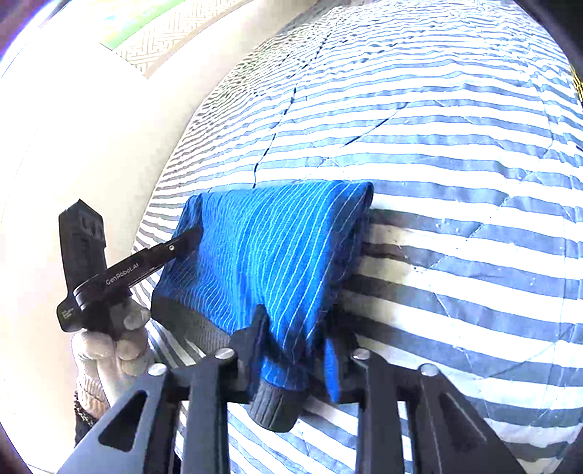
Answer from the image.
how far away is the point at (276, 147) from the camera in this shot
209 millimeters
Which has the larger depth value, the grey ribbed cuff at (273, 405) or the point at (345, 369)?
the grey ribbed cuff at (273, 405)
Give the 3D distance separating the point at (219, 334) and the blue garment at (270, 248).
79 millimeters
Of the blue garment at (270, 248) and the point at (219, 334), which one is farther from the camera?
the point at (219, 334)
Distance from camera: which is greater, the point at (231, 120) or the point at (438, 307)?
the point at (231, 120)
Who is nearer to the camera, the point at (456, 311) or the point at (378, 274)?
the point at (456, 311)
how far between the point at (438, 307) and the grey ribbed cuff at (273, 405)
96 millimeters
